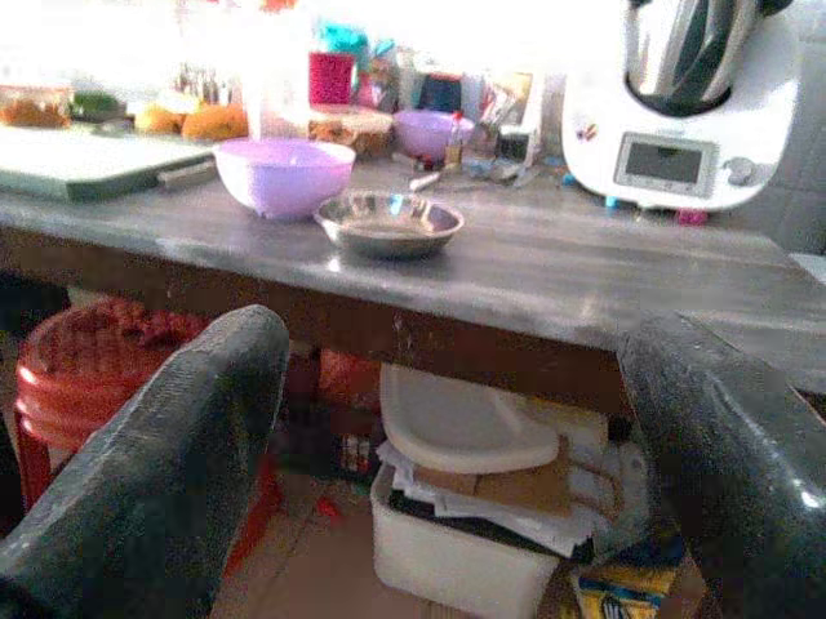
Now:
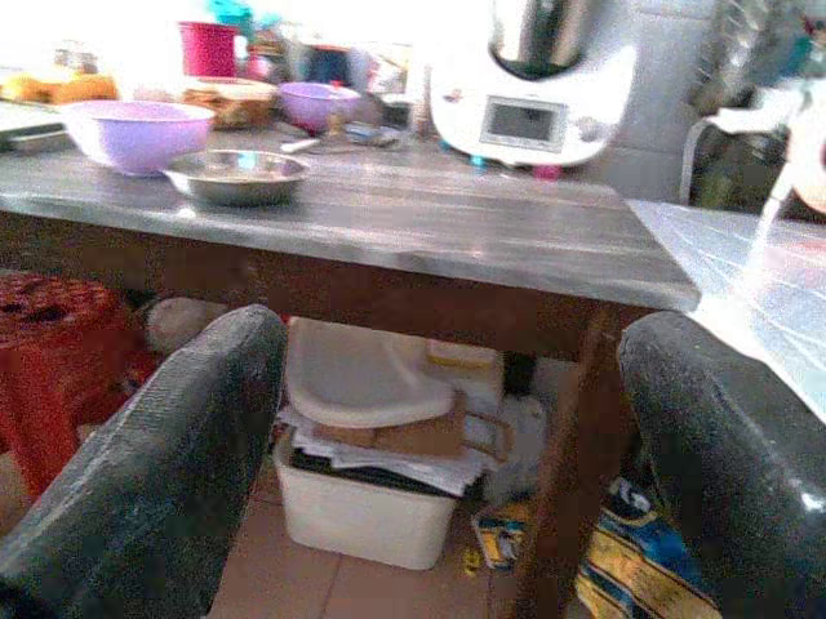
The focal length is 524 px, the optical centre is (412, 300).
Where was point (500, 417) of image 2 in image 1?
[605, 468]
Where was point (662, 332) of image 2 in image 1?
on the gripper
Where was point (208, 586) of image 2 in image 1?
on the gripper
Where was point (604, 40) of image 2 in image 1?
[761, 74]
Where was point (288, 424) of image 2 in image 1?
[384, 463]
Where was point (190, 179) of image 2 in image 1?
[342, 230]
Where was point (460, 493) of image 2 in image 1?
[569, 554]
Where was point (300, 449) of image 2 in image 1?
[400, 492]
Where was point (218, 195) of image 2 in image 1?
[372, 249]
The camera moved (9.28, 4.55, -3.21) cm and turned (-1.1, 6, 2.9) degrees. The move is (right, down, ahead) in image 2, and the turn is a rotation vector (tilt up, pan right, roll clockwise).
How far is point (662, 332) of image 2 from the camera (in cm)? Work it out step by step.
Match in image 1: it moves with the camera, so can't triangulate
Estimated depth ≈ 8.8 cm
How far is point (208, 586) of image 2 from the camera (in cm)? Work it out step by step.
Match in image 1: it moves with the camera, so can't triangulate
Estimated depth ≈ 6.9 cm
